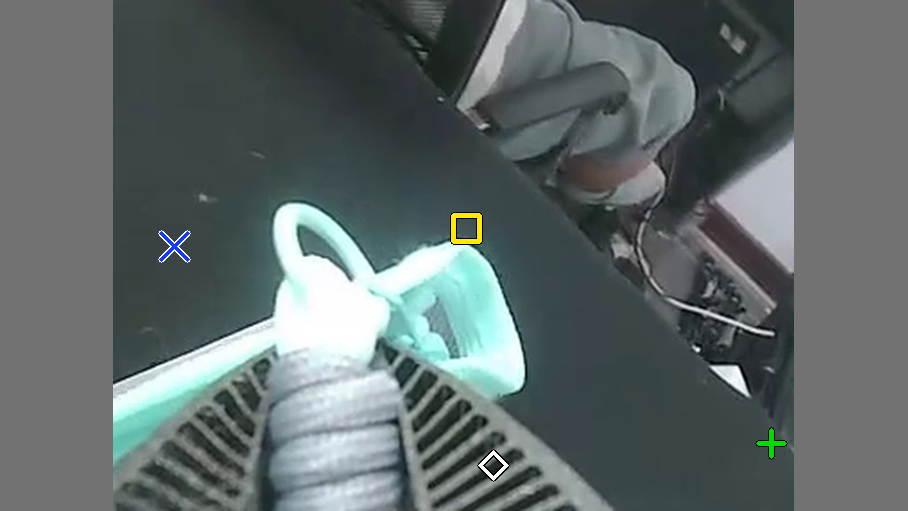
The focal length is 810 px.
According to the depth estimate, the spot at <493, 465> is 10.0 centimeters from the camera.
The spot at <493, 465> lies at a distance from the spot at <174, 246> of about 29.1 centimeters.
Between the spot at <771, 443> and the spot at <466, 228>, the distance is 21.4 centimeters.
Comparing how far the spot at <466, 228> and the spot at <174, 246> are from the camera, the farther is the spot at <466, 228>.
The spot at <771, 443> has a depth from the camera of 46.9 centimeters.
